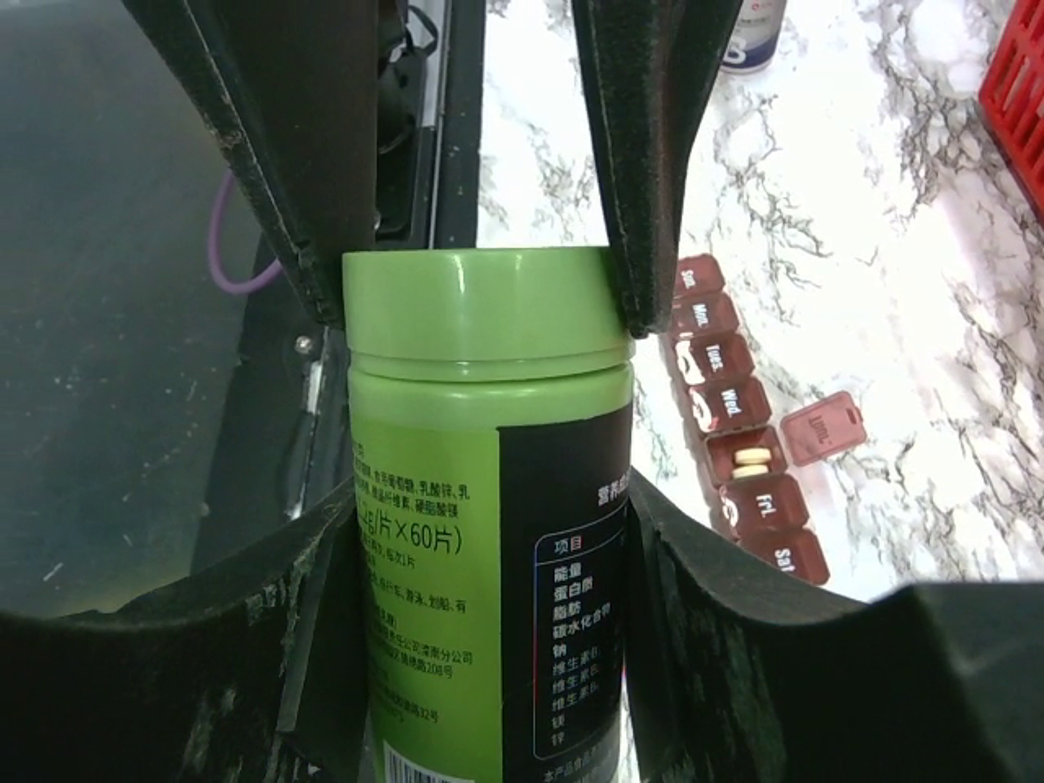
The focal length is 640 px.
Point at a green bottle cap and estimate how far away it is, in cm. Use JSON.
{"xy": [530, 314], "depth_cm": 8.8}
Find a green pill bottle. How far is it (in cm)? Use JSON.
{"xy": [491, 379], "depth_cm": 8.8}
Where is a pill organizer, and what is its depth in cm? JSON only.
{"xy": [744, 455], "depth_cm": 33.9}
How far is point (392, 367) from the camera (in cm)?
9.2
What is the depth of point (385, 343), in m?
0.092
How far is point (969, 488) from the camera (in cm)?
33.0
